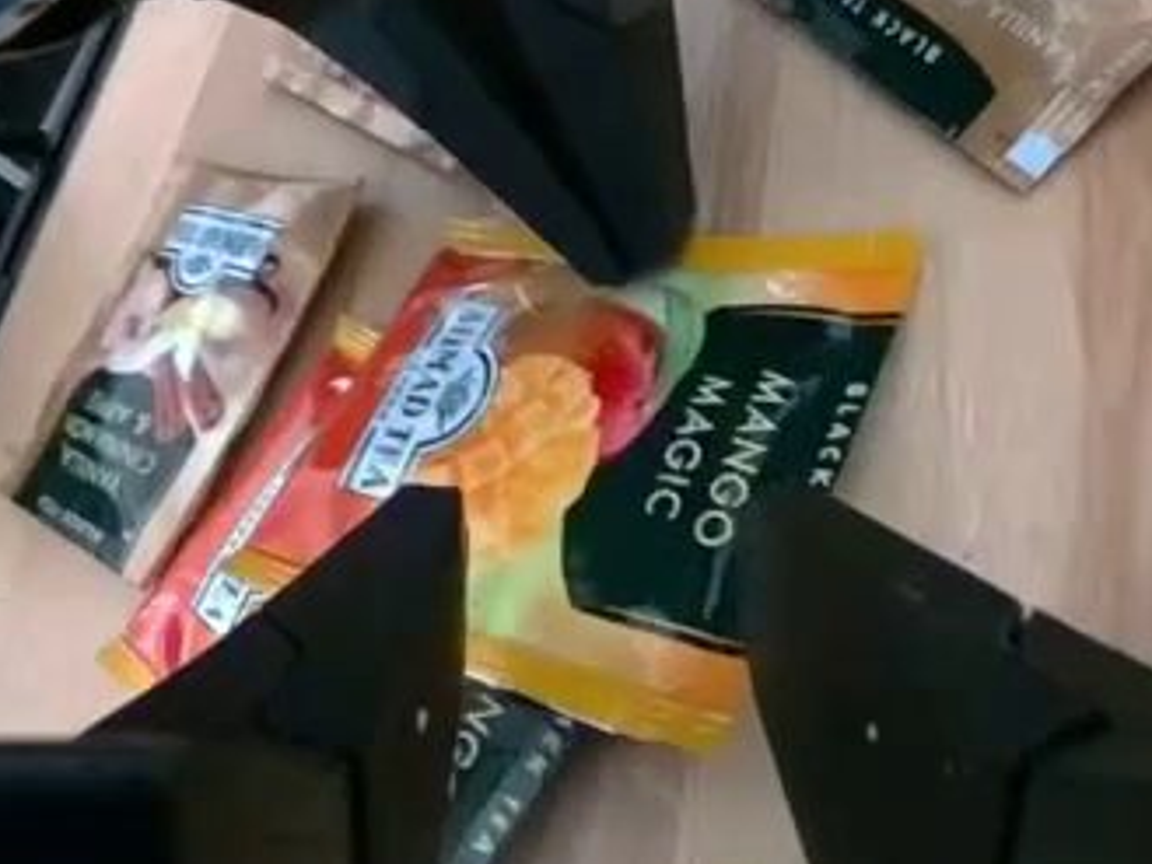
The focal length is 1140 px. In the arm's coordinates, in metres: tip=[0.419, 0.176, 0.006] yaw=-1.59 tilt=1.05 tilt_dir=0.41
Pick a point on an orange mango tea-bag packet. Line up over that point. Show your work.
Orange mango tea-bag packet: at (670, 477)
Spot straight below the gripper: (631, 523)
Offset right in the picture: about 0.005 m
Offset up in the picture: about 0.003 m
Picture right, in the arm's axes = (cos(yaw), sin(yaw)) = (cos(-1.59), sin(-1.59)) = (-0.019, -1.000)
Picture up, in the arm's axes = (-sin(yaw), cos(yaw)) = (1.000, -0.019)
Move = offset right * picture right + offset up * picture up = 0.005 * (-0.019, -1.000) + 0.003 * (1.000, -0.019) = (0.003, -0.005) m
Goal = tip + move = (0.419, 0.176) + (0.003, -0.005) = (0.422, 0.171) m
Distance to move = sqrt(0.003^2 + (-0.005)^2) = 0.006 m
Lined up before the move (within 0.02 m)? 0.006 < 0.02, so yes
